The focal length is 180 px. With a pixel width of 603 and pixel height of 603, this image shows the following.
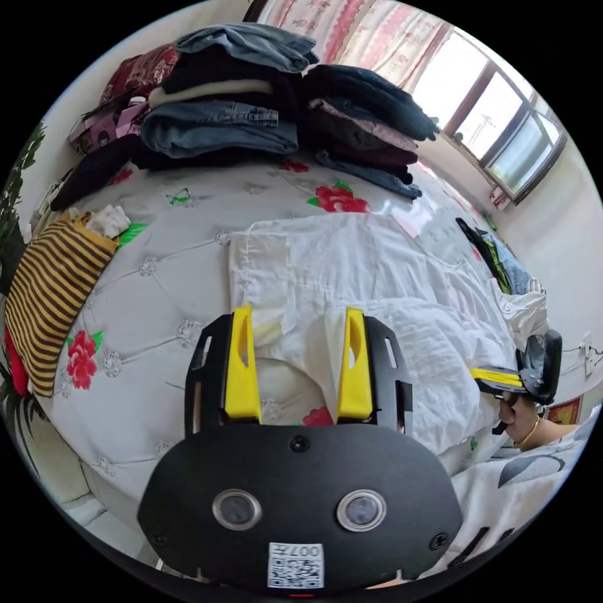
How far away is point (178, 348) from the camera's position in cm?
17.8

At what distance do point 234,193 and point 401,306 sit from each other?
38.3 centimetres

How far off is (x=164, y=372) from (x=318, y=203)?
0.404 m

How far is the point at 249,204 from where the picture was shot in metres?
0.297

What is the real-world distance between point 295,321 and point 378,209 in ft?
1.276

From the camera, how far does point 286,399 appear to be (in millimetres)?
187

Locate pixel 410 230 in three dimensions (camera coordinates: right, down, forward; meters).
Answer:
(0.297, -0.210, 0.409)

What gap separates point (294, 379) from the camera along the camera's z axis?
198mm

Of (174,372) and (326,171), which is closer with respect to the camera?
(174,372)

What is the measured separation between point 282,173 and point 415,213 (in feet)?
1.446

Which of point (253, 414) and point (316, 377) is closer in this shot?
point (253, 414)

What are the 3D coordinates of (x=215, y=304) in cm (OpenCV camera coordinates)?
(-11.2, -0.2, 21.0)

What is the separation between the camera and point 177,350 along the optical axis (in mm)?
176

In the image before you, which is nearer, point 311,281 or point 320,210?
point 311,281

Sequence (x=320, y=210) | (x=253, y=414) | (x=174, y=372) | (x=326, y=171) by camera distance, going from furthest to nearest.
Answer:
(x=326, y=171), (x=320, y=210), (x=174, y=372), (x=253, y=414)

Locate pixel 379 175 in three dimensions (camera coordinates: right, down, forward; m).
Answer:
(0.255, -0.432, 0.458)

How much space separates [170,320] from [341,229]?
32.6cm

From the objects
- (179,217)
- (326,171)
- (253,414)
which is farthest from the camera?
(326,171)

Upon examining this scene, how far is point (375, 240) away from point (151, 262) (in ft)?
1.347

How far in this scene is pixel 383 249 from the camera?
0.333m

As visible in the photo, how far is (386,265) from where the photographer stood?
314 millimetres

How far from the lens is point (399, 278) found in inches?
12.15

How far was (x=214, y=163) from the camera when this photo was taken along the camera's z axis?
32.4 centimetres
